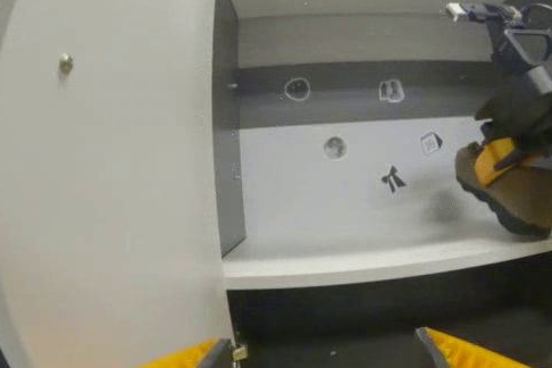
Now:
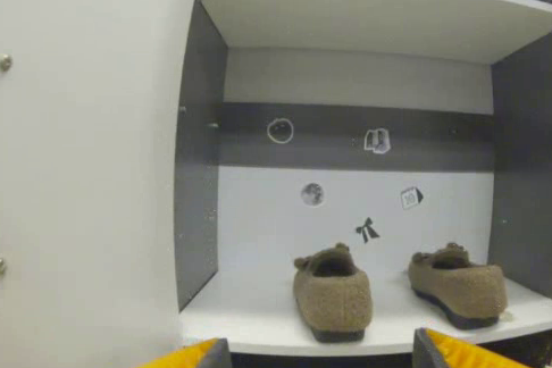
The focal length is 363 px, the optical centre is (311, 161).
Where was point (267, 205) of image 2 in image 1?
[291, 162]
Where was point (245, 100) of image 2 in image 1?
[261, 64]
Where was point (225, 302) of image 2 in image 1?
[262, 262]
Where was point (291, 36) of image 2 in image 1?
[298, 0]
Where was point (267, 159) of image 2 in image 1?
[287, 118]
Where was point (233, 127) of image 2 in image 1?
[251, 90]
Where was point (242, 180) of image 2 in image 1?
[264, 139]
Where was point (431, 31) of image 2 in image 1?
out of view
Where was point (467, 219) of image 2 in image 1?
hidden
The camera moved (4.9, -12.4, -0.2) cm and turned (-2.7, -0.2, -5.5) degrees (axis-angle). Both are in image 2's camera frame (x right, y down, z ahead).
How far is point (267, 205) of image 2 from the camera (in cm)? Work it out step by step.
In image 1: (291, 162)
Lens distortion: too large to triangulate
Depth ≈ 65.7 cm
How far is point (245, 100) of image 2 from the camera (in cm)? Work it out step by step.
In image 1: (261, 64)
Lens distortion: too large to triangulate
Depth ≈ 65.9 cm
